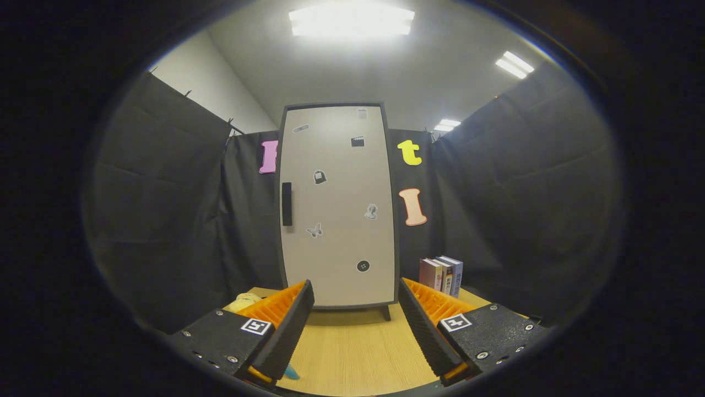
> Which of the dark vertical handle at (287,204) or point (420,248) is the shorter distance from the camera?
dark vertical handle at (287,204)
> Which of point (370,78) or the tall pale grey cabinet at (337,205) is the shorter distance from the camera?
tall pale grey cabinet at (337,205)
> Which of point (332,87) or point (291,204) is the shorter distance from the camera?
point (291,204)
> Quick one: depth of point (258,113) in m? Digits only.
2.18
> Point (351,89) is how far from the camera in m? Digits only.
2.15
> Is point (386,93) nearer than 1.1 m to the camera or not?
No
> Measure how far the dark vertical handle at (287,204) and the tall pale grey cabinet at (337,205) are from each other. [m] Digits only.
0.15
